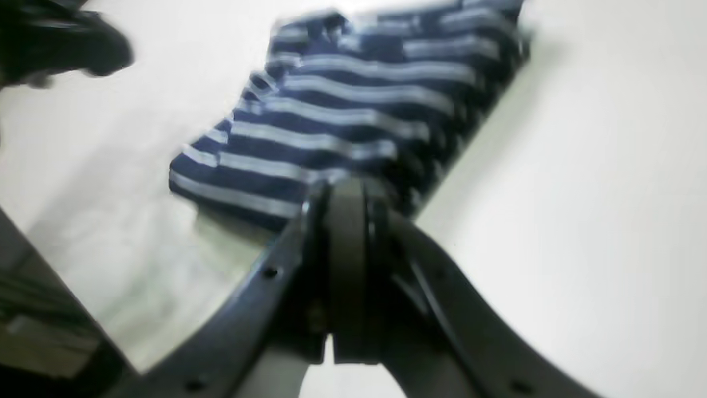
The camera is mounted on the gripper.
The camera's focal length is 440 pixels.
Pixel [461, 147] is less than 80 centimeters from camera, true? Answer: yes
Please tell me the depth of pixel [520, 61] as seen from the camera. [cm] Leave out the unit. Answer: 34.3
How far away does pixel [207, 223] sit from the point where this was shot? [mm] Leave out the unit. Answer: 392
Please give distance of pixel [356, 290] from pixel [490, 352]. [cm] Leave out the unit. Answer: 3.5
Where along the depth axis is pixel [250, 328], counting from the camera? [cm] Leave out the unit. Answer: 6.9
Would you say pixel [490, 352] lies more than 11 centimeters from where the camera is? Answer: no
